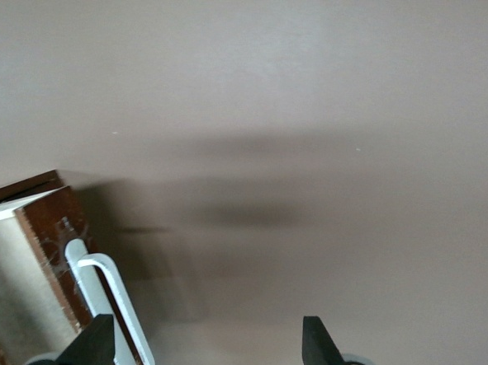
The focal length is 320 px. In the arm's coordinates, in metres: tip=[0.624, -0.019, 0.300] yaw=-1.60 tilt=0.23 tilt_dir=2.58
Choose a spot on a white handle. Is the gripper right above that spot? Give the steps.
White handle: pixel (82, 261)
Spot straight below the gripper: (244, 164)
Gap right in the image ~ -0.161 m
Gap up in the image ~ -0.071 m
Image right, in the arm's axes = (cos(yaw), sin(yaw)) = (cos(-1.60), sin(-1.60)) = (-0.029, -1.000)
Image up, in the arm's axes = (-sin(yaw), cos(yaw)) = (1.000, -0.029)
Move = gap right * image right + gap up * image up = -0.161 * (-0.029, -1.000) + (-0.071) * (1.000, -0.029) = (-0.066, 0.163) m
Goal = tip + move = (0.624, -0.019) + (-0.066, 0.163) = (0.558, 0.144) m
Distance to move = sqrt((-0.066)**2 + 0.163**2) = 0.176 m
Lined up (within 0.02 m)? 0.176 >= 0.02, so no
